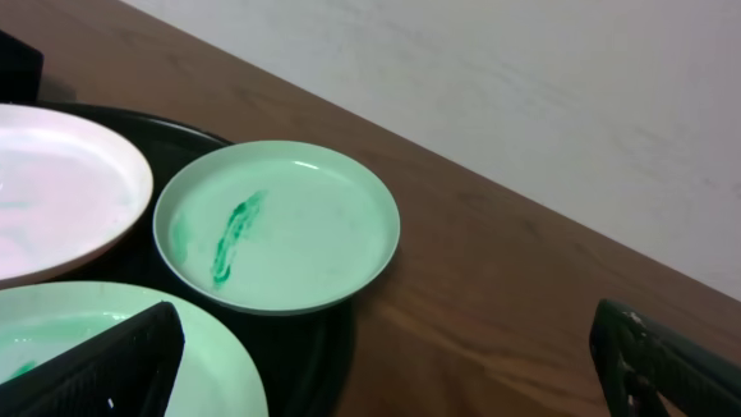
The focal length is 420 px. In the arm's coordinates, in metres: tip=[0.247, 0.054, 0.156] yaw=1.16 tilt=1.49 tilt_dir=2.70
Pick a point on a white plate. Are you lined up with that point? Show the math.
White plate: at (37, 320)
Spot straight below the gripper: below the picture
Offset right in the picture ≈ -0.139 m
Offset up in the picture ≈ 0.087 m
Picture right, in the arm's axes = (cos(yaw), sin(yaw)) = (cos(1.16), sin(1.16)) = (0.399, 0.917)
Picture up, in the arm's axes = (-sin(yaw), cos(yaw)) = (-0.917, 0.399)
Move = offset right × picture right + offset up × picture up = -0.139 × (0.399, 0.917) + 0.087 × (-0.917, 0.399) = (-0.135, -0.093) m
Goal = tip + move = (0.247, 0.054) + (-0.135, -0.093) = (0.112, -0.039) m
Distance to move = √((-0.135)² + (-0.093)²) = 0.164 m
Lined up (within 0.02 m)? 0.164 ≥ 0.02, so no
